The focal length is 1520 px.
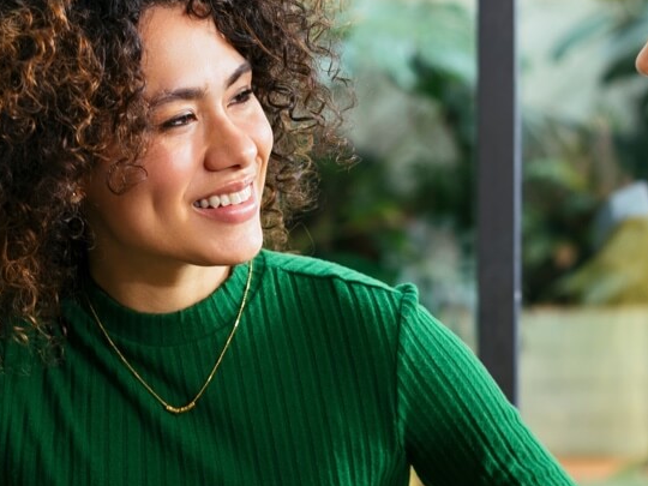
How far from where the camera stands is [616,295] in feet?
10.1

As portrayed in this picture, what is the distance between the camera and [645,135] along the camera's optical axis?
3023 mm

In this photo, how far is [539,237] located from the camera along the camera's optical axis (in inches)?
119

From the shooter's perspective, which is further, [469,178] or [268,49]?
[469,178]

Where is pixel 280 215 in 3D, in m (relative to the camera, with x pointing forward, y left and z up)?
(1.75, 0.05, 0.03)

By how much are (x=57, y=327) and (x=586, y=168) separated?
1.70m

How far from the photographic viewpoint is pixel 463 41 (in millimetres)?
2971

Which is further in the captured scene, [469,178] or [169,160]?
[469,178]

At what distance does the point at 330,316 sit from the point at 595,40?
1.67m

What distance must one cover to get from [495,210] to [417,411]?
110 cm

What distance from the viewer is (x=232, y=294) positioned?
1.54 m

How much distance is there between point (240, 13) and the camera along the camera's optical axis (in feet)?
5.01

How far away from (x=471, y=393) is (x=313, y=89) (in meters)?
0.42

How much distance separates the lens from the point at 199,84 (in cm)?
144

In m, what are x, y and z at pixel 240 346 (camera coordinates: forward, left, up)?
(1.52, 0.08, -0.10)

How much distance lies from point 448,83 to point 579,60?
272 mm

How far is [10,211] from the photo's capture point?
1.50 m

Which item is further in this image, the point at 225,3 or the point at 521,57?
the point at 521,57

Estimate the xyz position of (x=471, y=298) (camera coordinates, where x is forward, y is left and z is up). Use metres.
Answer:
(2.95, -0.28, -0.11)

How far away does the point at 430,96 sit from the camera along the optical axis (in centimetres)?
299

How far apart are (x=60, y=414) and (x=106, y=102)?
32 cm
